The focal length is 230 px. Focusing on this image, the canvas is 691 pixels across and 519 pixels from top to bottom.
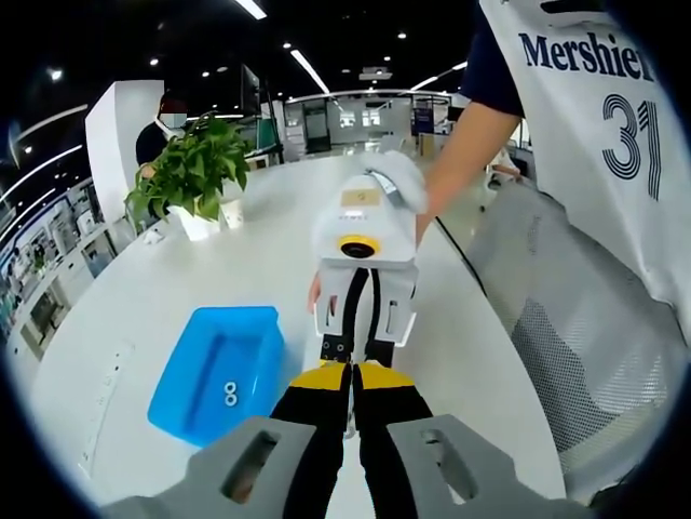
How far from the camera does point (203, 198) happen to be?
0.462 metres

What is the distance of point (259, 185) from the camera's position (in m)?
1.040

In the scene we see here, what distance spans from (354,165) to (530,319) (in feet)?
3.717

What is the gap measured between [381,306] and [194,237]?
0.616m

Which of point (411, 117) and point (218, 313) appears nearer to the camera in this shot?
point (218, 313)

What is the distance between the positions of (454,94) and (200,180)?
6280mm

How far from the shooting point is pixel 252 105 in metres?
1.320

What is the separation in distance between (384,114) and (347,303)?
594.8 cm

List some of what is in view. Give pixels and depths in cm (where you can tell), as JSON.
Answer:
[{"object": "potted plant", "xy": [192, 171], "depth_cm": 38.6}, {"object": "dark ceiling", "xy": [130, 43]}, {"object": "long white worktable", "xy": [259, 260], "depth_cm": 43.1}]

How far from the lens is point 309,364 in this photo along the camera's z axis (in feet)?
0.769

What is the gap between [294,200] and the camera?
2.405 feet

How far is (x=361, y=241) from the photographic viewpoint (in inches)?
5.77

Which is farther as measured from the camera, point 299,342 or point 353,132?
point 353,132

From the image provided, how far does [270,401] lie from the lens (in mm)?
190

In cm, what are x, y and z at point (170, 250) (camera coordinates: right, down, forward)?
(-53.8, -2.9, 53.0)

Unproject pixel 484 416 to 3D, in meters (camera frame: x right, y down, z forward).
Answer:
(0.131, 0.152, 0.152)

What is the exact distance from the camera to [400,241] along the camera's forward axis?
0.502 ft

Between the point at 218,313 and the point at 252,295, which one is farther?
the point at 252,295
